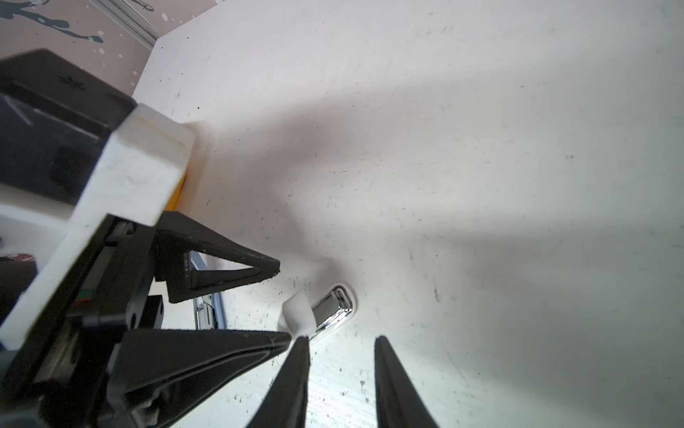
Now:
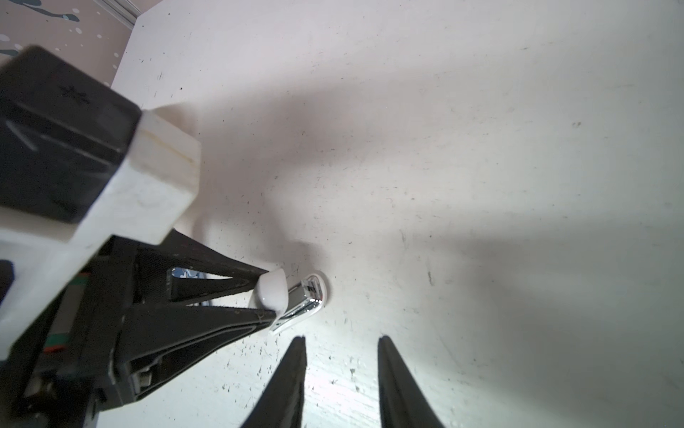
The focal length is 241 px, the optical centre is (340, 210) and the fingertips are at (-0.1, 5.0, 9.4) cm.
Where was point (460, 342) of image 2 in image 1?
[465, 356]
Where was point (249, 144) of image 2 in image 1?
[264, 164]
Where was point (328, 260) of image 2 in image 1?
[340, 275]
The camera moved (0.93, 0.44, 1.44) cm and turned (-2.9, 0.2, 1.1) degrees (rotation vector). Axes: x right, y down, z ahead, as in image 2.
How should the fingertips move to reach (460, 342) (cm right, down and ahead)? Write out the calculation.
Match in image 1: (465, 356)
Lens distortion: small
Corrected for the turn = (465, 356) rotated by (2.9, -0.2, -1.1) degrees = (463, 337)
Shift in y = 337 − 342 = -5 px, too small to triangulate
Depth ≈ 14.2 cm
Right of the camera ≈ 7.1 cm
Down from the camera ≈ 7.3 cm
Offset = (right, down, depth) − fingertips = (7.1, 7.3, 14.2) − (-0.1, 5.0, 9.4) = (7.2, 2.3, 4.8) cm
Between the fingers? no
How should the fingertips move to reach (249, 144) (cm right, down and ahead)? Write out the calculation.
Match in image 1: (264, 164)
Lens distortion: small
Corrected for the turn = (264, 164) rotated by (2.9, -0.2, -1.1) degrees = (261, 153)
Shift in x = 261 − 249 = 12 px
Pixels from centre = 261 − 340 = -79 px
Depth = (focal length × move right − pixels from centre × move ahead) / shift = (241 × 0.93 − (-79) × 1.44) / 12 = (224.13 − (-113.76)) / 12 = 337.89 / 12 = 28.2 cm
Right of the camera ≈ -10.7 cm
Down from the camera ≈ -7.2 cm
Offset = (right, down, depth) − fingertips = (-10.7, -7.2, 28.2) − (-0.1, 5.0, 9.4) = (-10.6, -12.2, 18.8) cm
Between the fingers? no
